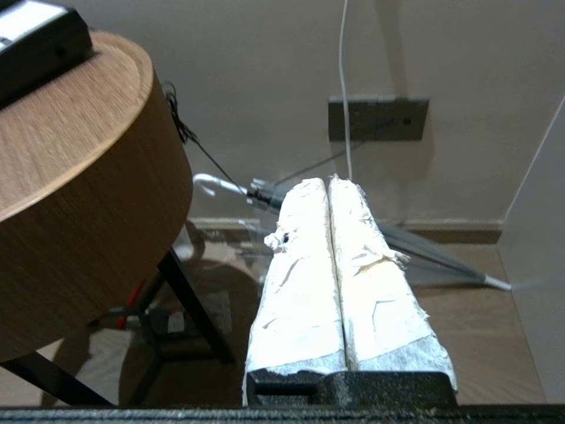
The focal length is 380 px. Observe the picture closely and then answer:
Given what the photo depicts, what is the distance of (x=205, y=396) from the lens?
2.438ft

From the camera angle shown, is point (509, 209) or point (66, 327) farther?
point (509, 209)

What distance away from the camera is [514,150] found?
27.69 inches

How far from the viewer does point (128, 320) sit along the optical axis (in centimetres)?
85.8

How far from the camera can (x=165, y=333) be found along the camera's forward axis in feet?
2.677

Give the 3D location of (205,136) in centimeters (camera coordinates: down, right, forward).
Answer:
(-14.7, -15.2, 75.4)

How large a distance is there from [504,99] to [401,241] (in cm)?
33.1

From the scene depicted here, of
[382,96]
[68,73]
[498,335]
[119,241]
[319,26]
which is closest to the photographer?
[119,241]

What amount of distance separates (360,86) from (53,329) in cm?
54.8

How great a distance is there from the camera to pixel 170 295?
2.908 feet

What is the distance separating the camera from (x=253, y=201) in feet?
2.629

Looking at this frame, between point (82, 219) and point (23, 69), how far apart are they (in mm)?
212

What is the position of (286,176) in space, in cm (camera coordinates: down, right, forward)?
(-7.5, 0.8, 81.6)

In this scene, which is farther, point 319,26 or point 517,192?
point 517,192

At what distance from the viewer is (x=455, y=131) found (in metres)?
0.687

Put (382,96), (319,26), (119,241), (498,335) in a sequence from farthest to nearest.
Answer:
(498,335) > (382,96) > (319,26) > (119,241)

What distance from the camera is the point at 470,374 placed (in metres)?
0.713

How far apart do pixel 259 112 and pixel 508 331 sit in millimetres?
661

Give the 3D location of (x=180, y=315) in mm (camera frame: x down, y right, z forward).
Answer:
(228, -226, 842)

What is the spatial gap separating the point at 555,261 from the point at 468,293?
0.213 m

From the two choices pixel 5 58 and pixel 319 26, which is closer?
pixel 5 58

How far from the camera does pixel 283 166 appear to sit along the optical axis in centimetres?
79.5

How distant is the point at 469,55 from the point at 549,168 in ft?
0.856
